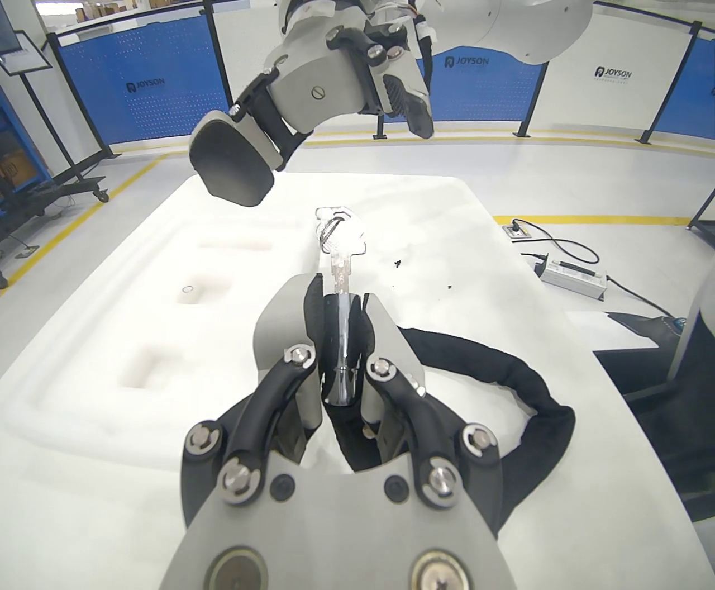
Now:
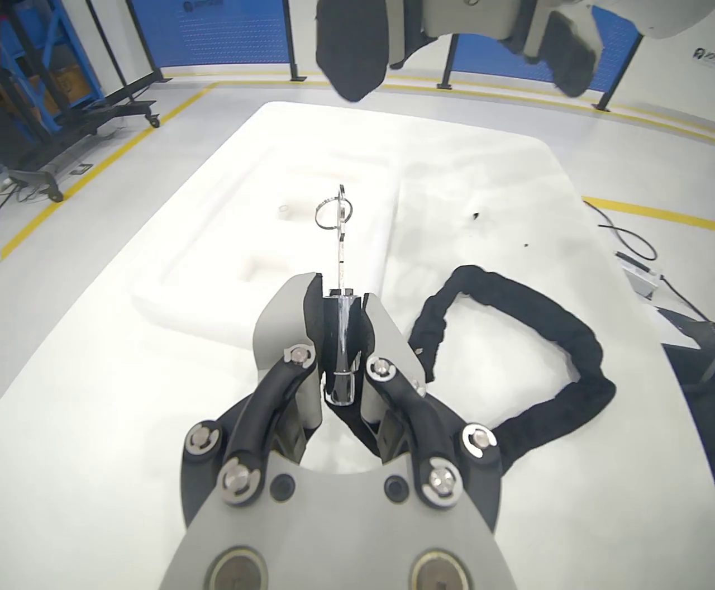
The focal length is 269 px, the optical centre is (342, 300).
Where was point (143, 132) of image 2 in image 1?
[92, 208]
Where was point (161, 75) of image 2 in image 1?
[111, 151]
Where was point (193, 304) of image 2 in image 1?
[65, 426]
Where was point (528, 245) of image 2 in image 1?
[451, 285]
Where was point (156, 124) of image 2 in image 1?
[105, 199]
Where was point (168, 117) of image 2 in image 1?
[117, 191]
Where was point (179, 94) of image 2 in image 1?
[128, 168]
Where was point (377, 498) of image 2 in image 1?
on the gripper
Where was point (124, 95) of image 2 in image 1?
[71, 175]
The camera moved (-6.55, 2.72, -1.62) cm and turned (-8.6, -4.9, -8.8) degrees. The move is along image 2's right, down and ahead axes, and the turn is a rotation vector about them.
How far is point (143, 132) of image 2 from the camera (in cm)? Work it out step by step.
In image 1: (92, 208)
Lens distortion: too large to triangulate
Depth by eye: about 192.2 cm
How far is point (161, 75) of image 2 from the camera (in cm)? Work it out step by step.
In image 1: (111, 151)
Lens distortion: too large to triangulate
Depth by eye: about 269.1 cm
